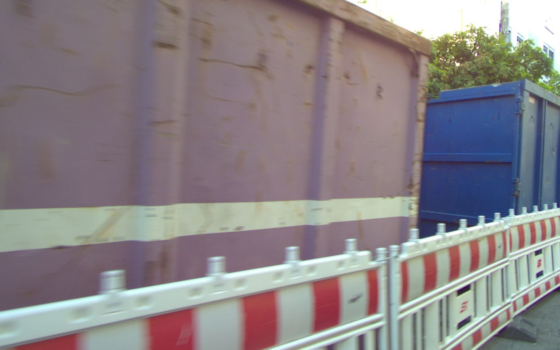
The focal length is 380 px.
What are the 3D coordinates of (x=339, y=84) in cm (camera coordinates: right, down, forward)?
(39, -56, 242)

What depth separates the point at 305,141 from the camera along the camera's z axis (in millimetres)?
2329

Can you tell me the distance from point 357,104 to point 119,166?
5.04 feet

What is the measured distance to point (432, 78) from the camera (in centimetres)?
287

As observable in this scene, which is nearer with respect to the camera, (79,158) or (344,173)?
(79,158)

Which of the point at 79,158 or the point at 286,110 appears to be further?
the point at 286,110

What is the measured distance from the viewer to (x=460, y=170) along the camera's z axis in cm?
471

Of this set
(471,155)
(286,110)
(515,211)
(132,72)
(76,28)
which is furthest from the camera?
(471,155)

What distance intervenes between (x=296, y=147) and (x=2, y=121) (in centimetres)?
138

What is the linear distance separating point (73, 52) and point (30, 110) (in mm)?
271

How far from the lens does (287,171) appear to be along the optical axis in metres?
2.25

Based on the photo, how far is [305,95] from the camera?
2250mm

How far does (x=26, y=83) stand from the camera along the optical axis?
1.46 meters

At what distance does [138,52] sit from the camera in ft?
5.54

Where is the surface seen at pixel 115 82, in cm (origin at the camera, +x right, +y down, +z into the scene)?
(-69, -37, 165)

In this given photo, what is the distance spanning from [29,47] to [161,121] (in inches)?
20.9

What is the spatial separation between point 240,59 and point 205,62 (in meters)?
0.19

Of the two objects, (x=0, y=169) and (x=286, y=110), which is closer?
(x=0, y=169)

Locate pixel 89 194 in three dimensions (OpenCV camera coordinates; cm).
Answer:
(-78, 7, 161)

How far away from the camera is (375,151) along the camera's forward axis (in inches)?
106

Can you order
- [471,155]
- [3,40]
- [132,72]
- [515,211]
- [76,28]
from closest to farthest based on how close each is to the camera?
[3,40], [76,28], [132,72], [515,211], [471,155]

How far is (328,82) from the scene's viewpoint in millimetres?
2313

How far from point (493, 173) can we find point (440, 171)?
69 cm
